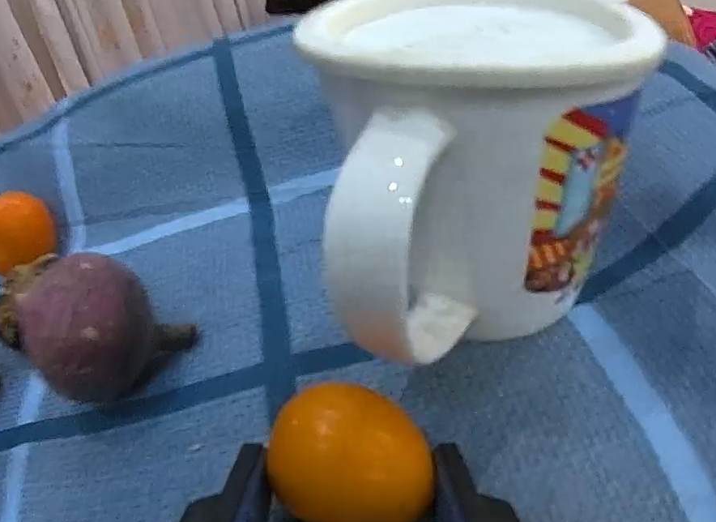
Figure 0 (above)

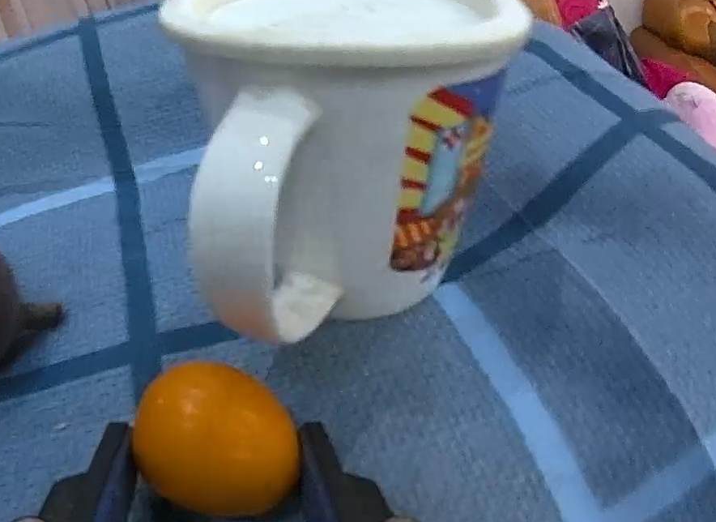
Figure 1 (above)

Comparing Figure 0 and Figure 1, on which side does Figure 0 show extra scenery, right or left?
left
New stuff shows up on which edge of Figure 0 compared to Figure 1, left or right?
left
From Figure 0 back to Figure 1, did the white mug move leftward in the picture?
yes
